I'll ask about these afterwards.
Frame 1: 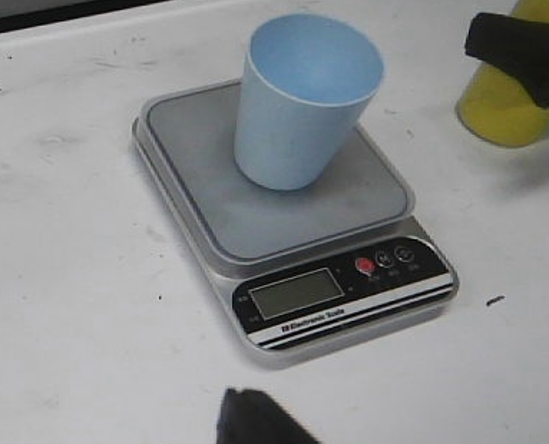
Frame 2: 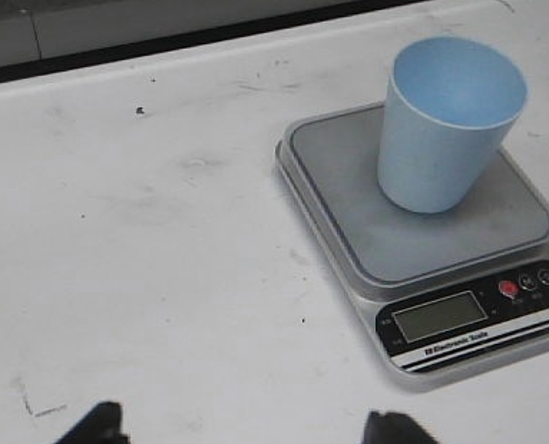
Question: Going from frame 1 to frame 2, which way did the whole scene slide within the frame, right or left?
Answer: right

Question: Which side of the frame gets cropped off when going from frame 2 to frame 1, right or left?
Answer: left

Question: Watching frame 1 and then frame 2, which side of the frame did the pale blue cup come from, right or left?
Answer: left

